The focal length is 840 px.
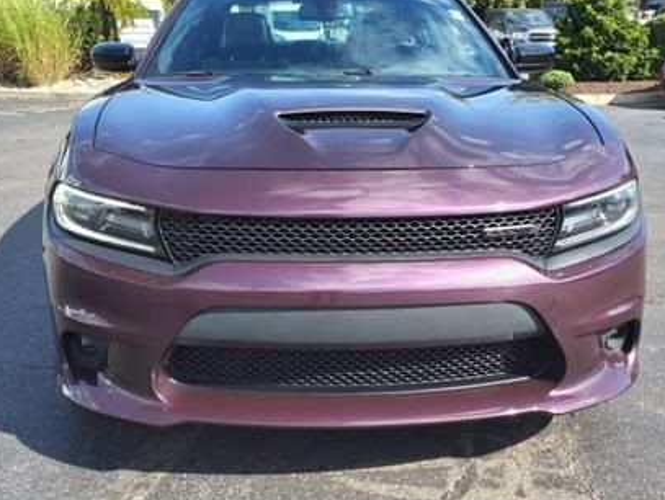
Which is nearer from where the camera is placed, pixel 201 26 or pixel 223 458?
pixel 223 458

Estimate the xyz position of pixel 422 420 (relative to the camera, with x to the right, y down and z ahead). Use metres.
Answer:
(0.24, 0.45, 2.23)

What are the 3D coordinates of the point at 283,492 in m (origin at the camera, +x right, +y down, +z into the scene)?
(-0.14, 0.70, 2.44)

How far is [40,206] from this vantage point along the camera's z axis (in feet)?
20.5

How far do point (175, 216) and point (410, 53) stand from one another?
163 cm

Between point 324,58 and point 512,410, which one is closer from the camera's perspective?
point 512,410

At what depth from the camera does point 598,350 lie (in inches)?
92.6

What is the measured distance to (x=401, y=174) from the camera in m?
2.20

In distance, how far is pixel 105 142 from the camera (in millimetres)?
2435

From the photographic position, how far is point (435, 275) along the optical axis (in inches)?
83.4

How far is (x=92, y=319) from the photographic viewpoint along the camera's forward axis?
2.26m

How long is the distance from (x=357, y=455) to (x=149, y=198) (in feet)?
3.41

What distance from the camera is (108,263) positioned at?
2.23 metres

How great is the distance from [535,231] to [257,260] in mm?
733

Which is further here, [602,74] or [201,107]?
[602,74]

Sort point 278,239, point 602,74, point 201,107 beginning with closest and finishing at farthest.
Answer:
point 278,239 < point 201,107 < point 602,74

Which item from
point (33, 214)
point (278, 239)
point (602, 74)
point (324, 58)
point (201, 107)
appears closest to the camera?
point (278, 239)

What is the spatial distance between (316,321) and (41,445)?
1194 millimetres

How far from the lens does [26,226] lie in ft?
18.6

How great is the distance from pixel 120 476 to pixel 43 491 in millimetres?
220

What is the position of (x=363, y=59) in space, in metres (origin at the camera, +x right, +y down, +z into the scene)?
(0.12, -0.76, 3.35)

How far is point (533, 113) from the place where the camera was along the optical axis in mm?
2670

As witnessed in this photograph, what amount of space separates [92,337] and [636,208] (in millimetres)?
1584
